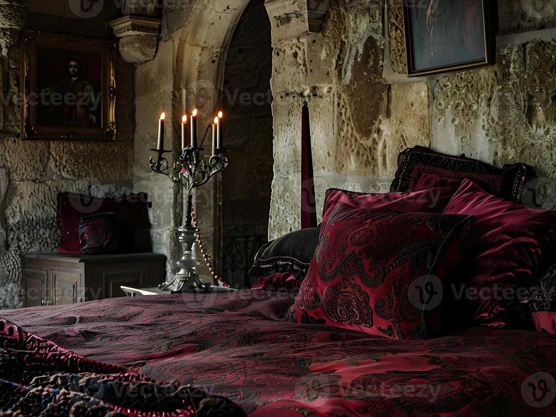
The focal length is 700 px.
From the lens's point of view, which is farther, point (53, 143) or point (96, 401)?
point (53, 143)

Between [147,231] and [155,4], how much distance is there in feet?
4.82

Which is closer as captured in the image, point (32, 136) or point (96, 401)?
point (96, 401)

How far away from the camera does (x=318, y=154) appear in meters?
3.15

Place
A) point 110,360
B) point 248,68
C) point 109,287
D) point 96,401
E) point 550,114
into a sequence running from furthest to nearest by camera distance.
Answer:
point 248,68, point 109,287, point 550,114, point 110,360, point 96,401

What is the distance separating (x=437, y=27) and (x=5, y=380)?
204 cm

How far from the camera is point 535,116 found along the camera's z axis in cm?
228

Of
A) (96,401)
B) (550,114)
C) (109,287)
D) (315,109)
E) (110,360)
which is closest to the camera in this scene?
(96,401)

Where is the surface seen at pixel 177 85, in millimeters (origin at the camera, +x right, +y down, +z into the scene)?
(-639, -782, 4463)

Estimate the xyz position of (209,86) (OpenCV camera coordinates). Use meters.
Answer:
(-0.45, -0.80, 4.57)

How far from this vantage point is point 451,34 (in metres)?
2.53

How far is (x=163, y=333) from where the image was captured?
175 cm

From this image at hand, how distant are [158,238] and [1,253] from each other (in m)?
0.95

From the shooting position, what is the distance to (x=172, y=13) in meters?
4.40

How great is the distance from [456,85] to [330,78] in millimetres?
668

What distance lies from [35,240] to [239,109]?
176 cm

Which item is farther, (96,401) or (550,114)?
(550,114)

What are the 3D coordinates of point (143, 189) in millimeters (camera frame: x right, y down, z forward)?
(-902, -129, 4689)

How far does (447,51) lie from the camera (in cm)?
256

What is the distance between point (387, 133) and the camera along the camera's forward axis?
2.82m

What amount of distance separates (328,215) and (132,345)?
2.76ft

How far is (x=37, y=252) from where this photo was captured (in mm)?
4314

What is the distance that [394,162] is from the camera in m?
2.79
